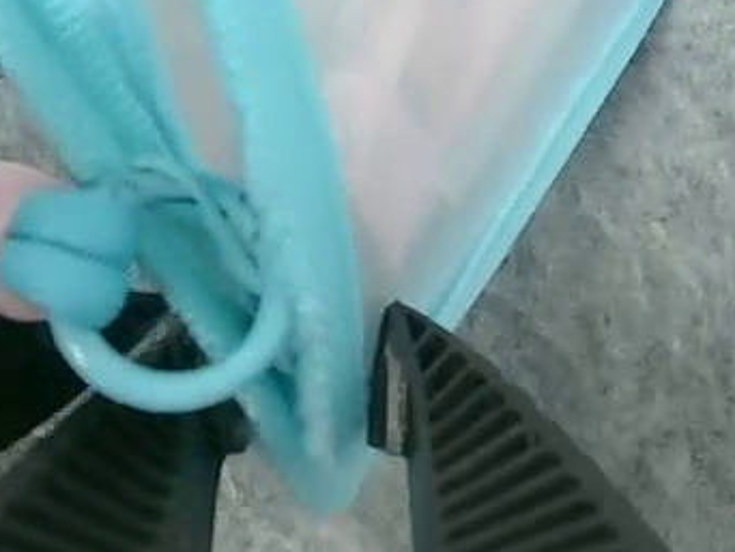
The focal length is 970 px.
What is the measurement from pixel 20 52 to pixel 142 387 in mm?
35

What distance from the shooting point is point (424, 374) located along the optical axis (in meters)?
0.11

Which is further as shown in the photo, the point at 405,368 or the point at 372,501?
the point at 372,501

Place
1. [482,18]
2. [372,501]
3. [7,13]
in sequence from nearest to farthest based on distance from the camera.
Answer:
[7,13] < [482,18] < [372,501]

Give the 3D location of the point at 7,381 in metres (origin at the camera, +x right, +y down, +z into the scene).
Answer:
(-0.044, 0.013, 0.121)

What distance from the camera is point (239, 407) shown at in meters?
0.11

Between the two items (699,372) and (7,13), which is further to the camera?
(699,372)

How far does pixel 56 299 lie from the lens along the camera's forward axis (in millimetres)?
94

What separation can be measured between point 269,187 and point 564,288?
0.16 meters

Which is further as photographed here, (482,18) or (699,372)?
(699,372)

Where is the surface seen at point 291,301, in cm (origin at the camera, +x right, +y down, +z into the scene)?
(-0.8, 0.3, 10.2)

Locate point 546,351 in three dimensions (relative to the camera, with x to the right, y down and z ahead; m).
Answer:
(0.043, 0.018, 0.237)

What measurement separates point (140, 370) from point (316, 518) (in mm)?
133

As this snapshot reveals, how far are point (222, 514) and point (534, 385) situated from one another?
7.8cm

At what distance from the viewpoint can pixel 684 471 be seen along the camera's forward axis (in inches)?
9.40

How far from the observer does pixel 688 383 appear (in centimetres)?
24.1

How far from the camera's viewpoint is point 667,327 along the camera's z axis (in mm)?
242

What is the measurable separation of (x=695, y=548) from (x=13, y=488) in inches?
7.37

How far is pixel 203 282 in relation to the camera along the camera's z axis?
0.10 meters

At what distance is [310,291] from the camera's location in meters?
0.10

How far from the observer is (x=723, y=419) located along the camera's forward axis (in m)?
0.24

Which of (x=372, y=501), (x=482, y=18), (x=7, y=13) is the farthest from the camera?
(x=372, y=501)

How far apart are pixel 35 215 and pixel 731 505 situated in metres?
0.20
